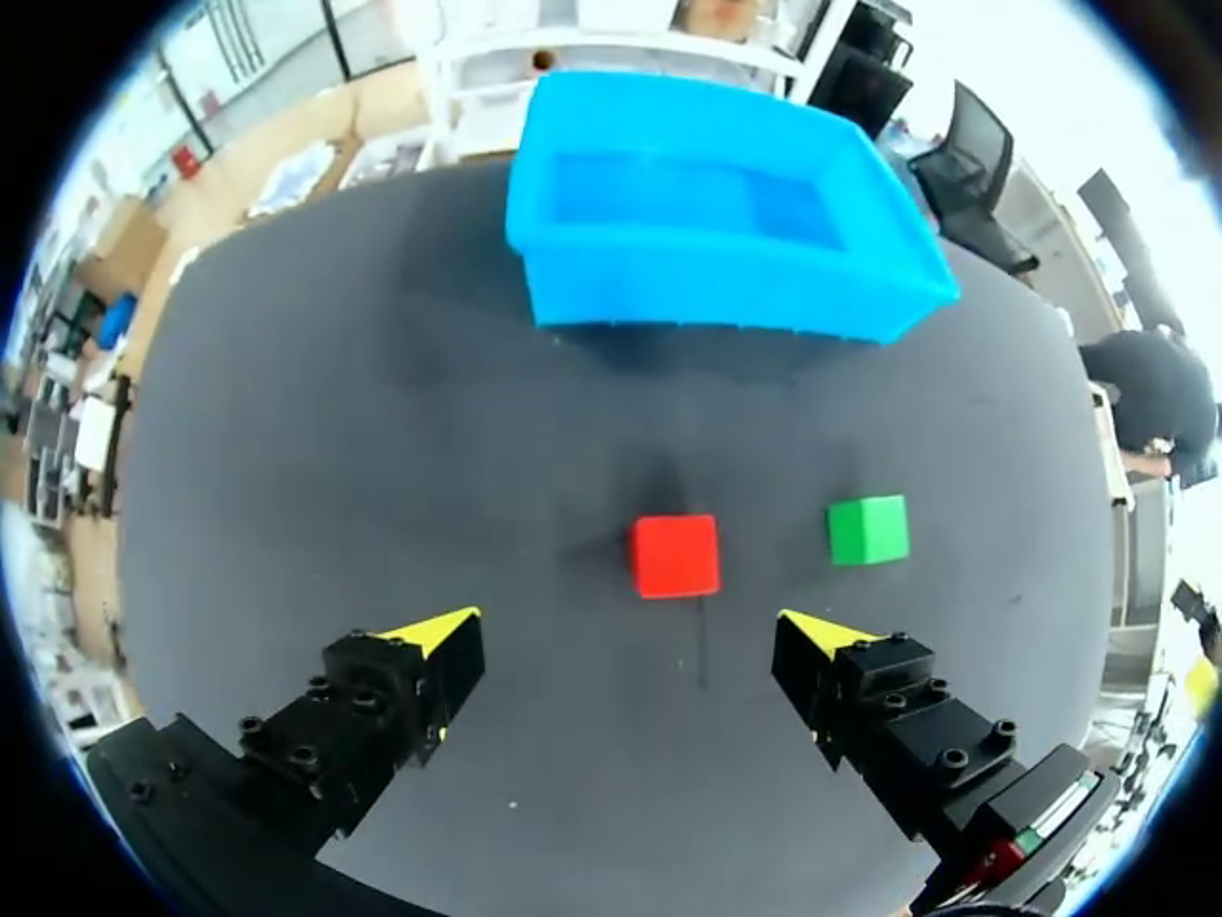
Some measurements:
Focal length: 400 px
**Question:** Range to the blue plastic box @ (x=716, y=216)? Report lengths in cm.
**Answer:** 21.9 cm

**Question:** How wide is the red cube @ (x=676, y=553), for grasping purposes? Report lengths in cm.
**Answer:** 3.3 cm

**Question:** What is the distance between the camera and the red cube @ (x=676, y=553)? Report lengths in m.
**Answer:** 0.146 m

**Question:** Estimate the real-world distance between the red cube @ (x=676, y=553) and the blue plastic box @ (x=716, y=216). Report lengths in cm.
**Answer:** 21.0 cm

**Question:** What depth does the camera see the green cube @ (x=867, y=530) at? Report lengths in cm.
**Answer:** 15.8 cm

